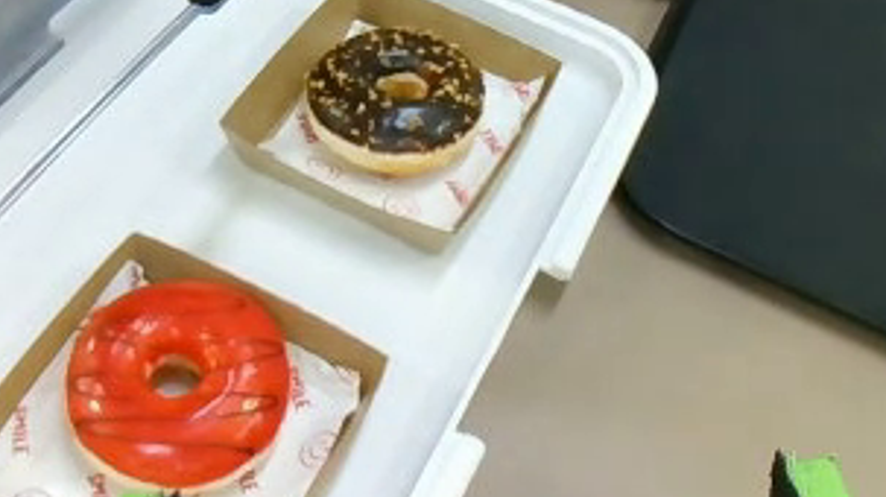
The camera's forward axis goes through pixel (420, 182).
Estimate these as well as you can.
Question: Give three numbers, x, y, z, in mm: the position of the red donut relative to the camera, with axes x forward, y right, z down.
Answer: (430, -90, 63)

